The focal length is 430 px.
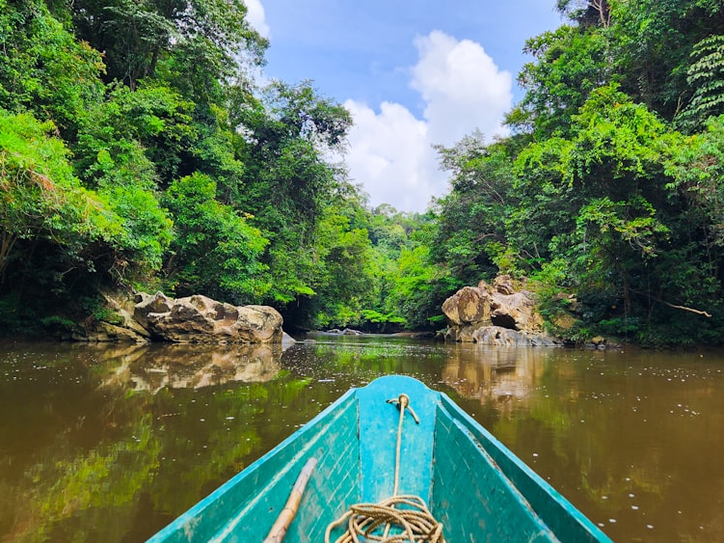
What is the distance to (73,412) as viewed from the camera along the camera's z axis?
4254mm

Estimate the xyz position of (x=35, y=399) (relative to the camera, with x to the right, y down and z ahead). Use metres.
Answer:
(-3.48, 1.37, 4.71)

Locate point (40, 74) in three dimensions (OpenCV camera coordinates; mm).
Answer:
(-8015, -4924, 11047)

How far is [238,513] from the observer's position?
147 centimetres

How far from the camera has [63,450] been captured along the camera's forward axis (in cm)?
316

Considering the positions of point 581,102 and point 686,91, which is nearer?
point 686,91

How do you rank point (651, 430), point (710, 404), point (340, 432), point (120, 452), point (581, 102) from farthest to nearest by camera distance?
1. point (581, 102)
2. point (710, 404)
3. point (651, 430)
4. point (120, 452)
5. point (340, 432)

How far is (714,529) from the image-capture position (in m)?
2.07

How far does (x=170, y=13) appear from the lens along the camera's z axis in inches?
633

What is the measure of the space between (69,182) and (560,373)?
33.2 feet

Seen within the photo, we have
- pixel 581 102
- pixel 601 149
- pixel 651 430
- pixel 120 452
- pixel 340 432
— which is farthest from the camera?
pixel 581 102

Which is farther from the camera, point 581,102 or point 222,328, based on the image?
point 581,102

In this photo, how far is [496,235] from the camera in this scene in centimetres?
2071

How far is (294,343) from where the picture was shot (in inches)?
614

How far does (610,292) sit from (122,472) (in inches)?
564

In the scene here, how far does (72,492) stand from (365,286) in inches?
802

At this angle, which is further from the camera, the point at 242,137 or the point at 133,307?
the point at 242,137

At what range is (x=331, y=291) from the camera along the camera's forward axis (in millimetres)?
22624

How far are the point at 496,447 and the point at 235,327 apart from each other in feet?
41.6

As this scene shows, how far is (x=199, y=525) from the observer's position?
1.29m

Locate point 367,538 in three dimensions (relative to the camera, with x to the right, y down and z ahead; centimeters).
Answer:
(3, 118, 190)

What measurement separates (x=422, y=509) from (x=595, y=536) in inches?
47.6

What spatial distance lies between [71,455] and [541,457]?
3.35 meters
